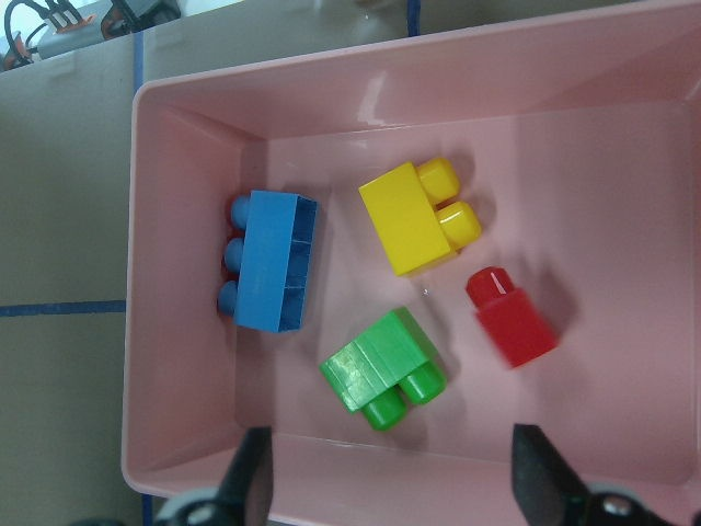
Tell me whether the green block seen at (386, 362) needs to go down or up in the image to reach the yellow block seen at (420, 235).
up
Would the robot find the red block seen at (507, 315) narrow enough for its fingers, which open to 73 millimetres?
yes
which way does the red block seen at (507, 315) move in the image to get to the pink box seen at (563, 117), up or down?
up
